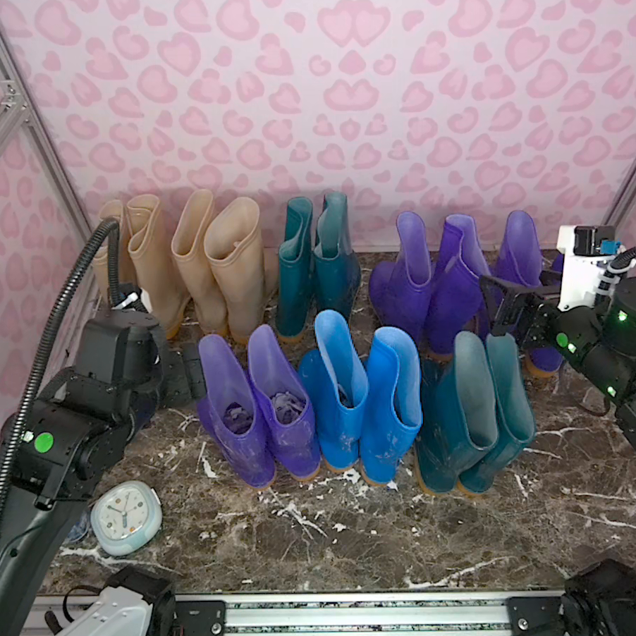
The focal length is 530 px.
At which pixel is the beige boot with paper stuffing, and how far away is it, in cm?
(233, 236), 94.2 cm
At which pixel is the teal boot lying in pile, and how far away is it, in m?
(338, 273), 0.873 m
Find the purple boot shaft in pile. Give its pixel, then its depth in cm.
(462, 266), 84.1 cm
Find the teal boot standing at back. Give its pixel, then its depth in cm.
(294, 284), 90.8 cm
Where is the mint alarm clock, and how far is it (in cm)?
(125, 517), 83.0 cm
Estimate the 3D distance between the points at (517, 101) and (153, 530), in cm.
98.3
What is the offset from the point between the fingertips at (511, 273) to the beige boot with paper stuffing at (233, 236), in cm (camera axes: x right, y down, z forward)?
-39.6, -7.8, 27.9
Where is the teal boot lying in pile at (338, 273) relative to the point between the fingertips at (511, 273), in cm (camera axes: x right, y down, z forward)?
-21.1, -1.0, 21.0
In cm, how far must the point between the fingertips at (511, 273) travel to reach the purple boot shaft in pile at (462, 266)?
18.0
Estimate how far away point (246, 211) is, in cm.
96.5
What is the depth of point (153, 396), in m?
0.546
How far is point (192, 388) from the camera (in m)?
0.617
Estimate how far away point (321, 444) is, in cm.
87.0
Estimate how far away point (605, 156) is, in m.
1.085
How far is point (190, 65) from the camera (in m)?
0.941
